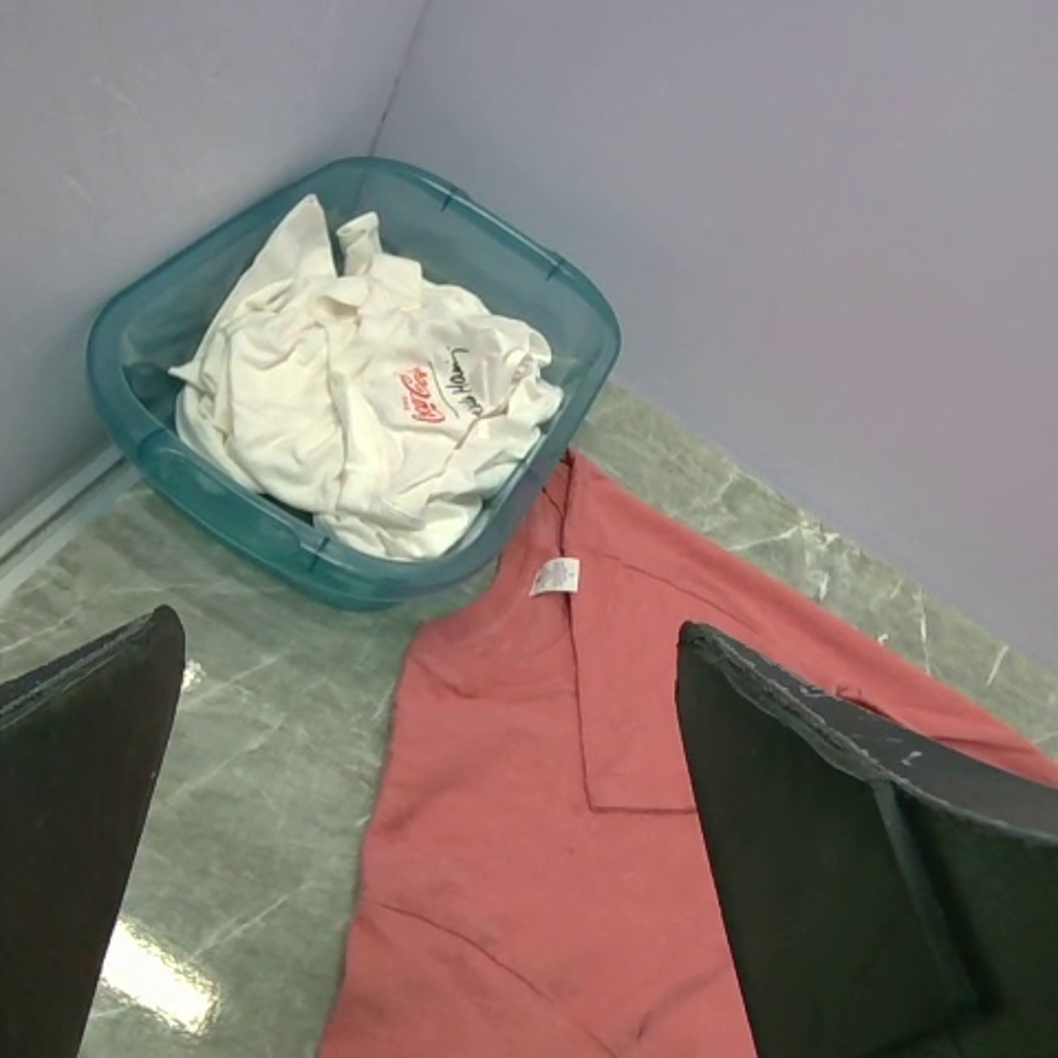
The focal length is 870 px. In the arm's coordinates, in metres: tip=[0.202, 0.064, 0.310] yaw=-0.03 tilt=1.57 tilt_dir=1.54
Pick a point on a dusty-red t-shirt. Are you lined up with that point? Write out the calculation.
Dusty-red t-shirt: at (538, 920)
Where the gripper would land, going straight down: (170, 986)
Offset right in the image ≈ 0.176 m
Offset up in the image ≈ 0.047 m
Image right, in the arm's axes = (cos(yaw), sin(yaw)) = (cos(-0.03), sin(-0.03)) = (1.000, -0.030)
Image up, in the arm's axes = (-sin(yaw), cos(yaw)) = (0.030, 1.000)
Move = offset right × image right + offset up × image up = 0.176 × (1.000, -0.030) + 0.047 × (0.030, 1.000) = (0.177, 0.042) m
New position = tip + move = (0.202, 0.064) + (0.177, 0.042) = (0.379, 0.106) m
Length of the move = √(0.177² + 0.042²) = 0.182 m
Lined up (within 0.02 m)? 0.182 ≥ 0.02, so no
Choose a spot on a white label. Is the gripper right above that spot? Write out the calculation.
White label: at (558, 574)
Where the gripper would land, going straight down: (170, 986)
Offset right in the image ≈ 0.190 m
Offset up in the image ≈ 0.261 m
Image right, in the arm's axes = (cos(yaw), sin(yaw)) = (cos(-0.03), sin(-0.03)) = (1.000, -0.030)
Image up, in the arm's axes = (-sin(yaw), cos(yaw)) = (0.030, 1.000)
Move = offset right × image right + offset up × image up = 0.190 × (1.000, -0.030) + 0.261 × (0.030, 1.000) = (0.198, 0.255) m
New position = tip + move = (0.202, 0.064) + (0.198, 0.255) = (0.400, 0.319) m
Length of the move = √(0.198² + 0.255²) = 0.323 m
Lined up (within 0.02 m)? 0.323 ≥ 0.02, so no
